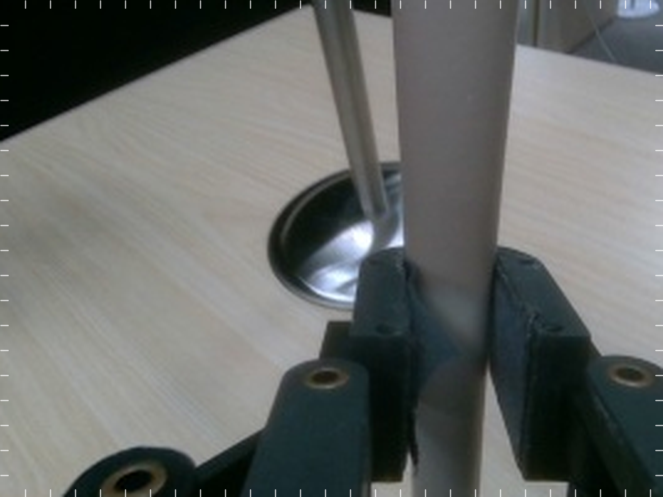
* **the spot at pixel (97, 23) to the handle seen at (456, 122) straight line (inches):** 28
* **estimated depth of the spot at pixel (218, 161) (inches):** 18
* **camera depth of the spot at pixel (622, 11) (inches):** 74
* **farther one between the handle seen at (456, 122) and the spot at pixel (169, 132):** spot at pixel (169, 132)
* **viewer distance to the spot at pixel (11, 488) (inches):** 11
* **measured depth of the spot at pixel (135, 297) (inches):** 14
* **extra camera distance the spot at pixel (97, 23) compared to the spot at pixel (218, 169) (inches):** 9
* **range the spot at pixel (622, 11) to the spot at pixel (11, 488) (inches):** 89
